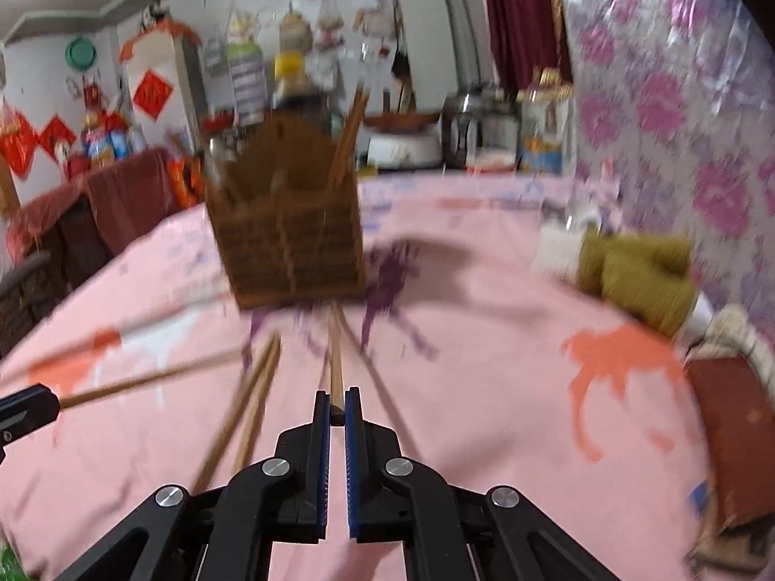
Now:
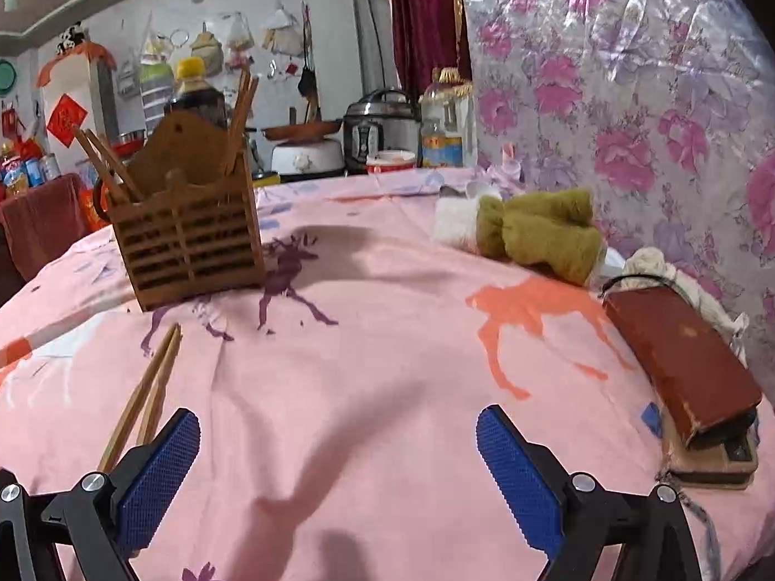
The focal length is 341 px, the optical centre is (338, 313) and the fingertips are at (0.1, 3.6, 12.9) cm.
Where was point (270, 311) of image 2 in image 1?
[373, 330]
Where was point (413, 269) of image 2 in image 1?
[514, 301]
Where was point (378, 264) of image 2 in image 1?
[480, 289]
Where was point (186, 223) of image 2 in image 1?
[290, 234]
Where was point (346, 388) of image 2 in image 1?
[441, 428]
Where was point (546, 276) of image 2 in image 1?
[638, 323]
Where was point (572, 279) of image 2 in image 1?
[662, 330]
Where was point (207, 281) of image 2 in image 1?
[309, 292]
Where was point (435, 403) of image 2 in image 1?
[520, 455]
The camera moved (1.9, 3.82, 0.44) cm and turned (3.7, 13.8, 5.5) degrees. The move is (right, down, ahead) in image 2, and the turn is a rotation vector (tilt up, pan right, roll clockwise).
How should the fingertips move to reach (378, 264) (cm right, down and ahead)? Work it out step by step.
Same point in image 1: (480, 289)
Lens distortion: small
Without the rotation = (480, 289) rotated by (-3.7, -13.8, -5.5) degrees = (389, 303)
Parallax in y = 303 − 264 = 39 px
Pixels from centre = 303 − 313 = -10 px
Depth = (focal length × move down − pixels from centre × move ahead) / parallax = (341 × 3.82 − (-10) × 0.44) / 39 = (1302.62 − (-4.4)) / 39 = 1307.02 / 39 = 33.5 cm
Right of the camera = (x − centre x) × depth / focal length = (378 − 338) × 33.5 / 341 = 3.9 cm
Down from the camera = (y − centre y) × depth / focal length = (264 − 313) × 33.5 / 341 = -4.8 cm
From the fingertips = (right, down, depth) − fingertips = (3.9, -4.8, 33.5) − (0.1, 3.6, 12.9) = (3.8, -8.4, 20.6) cm
Would the fingertips close on that exact spot? no
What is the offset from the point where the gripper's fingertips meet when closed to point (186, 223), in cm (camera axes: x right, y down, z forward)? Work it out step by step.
Same point in image 1: (290, 234)
Lens distortion: too large to triangulate
Estimated depth ≈ 29.4 cm
Right of the camera ≈ -14.5 cm
Down from the camera ≈ -8.6 cm
From the fingertips = (right, down, depth) − fingertips = (-14.5, -8.6, 29.4) − (0.1, 3.6, 12.9) = (-14.6, -12.2, 16.5) cm
Would the fingertips close on that exact spot? no
